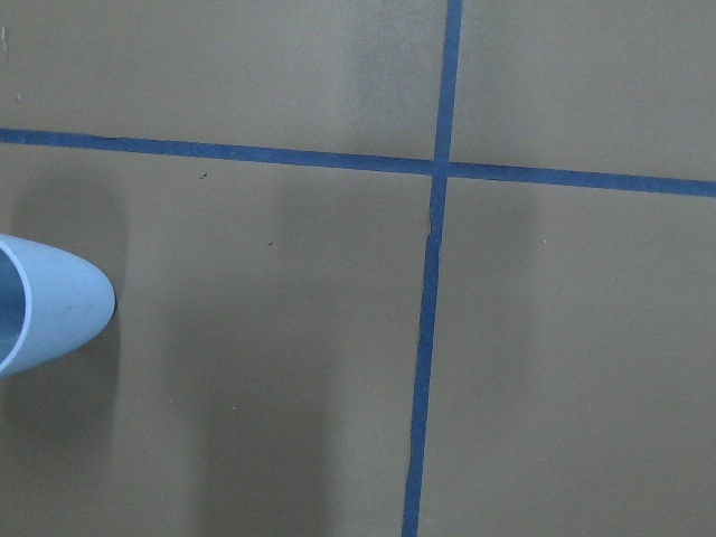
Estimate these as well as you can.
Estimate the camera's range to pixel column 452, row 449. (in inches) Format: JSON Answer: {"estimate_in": 13.4}
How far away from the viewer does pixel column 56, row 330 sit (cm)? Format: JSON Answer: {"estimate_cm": 27.3}
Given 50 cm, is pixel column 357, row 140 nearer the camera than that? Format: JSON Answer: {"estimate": true}
